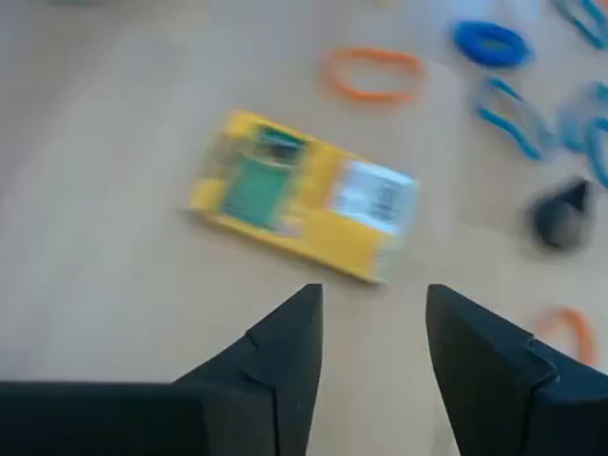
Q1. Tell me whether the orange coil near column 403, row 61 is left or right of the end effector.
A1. Right, that's it.

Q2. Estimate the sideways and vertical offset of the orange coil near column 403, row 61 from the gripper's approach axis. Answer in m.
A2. It's 0.039m right and 0.071m up in the gripper's frame.

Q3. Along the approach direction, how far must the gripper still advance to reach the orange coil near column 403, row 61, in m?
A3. Around 0.227m to go.

